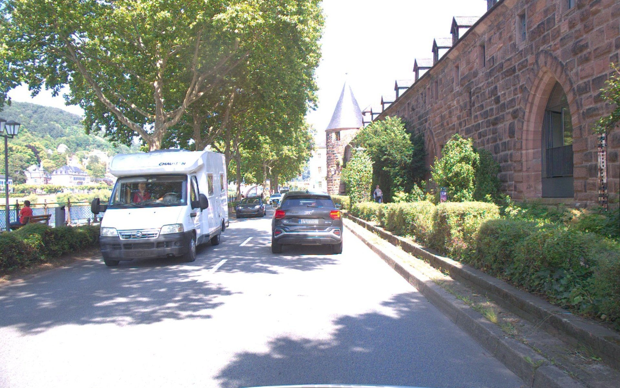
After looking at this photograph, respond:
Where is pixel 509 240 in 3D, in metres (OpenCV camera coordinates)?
(2.50, 0.60, 6.68)

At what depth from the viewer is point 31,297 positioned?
8.28m

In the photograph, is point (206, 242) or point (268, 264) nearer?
point (268, 264)

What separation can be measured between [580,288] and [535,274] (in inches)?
26.8

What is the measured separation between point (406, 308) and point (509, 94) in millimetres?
17485

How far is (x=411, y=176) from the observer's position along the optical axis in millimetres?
36433

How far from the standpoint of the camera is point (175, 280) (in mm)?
9376

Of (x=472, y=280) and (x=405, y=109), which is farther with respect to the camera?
(x=405, y=109)

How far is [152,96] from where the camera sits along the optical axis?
31918 millimetres

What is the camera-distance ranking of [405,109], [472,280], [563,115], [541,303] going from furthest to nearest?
1. [405,109]
2. [563,115]
3. [472,280]
4. [541,303]

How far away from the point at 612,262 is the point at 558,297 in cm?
113

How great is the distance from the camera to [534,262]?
5815 mm

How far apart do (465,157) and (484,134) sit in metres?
3.25

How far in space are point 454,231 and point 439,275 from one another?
0.89 m

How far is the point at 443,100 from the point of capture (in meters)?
32.0

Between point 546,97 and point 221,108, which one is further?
point 221,108

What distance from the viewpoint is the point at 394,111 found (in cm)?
4706

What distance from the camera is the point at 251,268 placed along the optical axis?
34.5ft

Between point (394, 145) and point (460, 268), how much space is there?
94.8 feet

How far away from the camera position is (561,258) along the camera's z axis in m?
5.44

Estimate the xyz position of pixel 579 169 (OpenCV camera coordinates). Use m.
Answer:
(8.56, -0.64, 16.85)

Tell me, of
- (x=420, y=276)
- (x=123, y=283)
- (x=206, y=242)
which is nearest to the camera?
(x=420, y=276)

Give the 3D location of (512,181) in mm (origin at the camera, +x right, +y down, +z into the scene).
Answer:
(8395, -374, 22129)
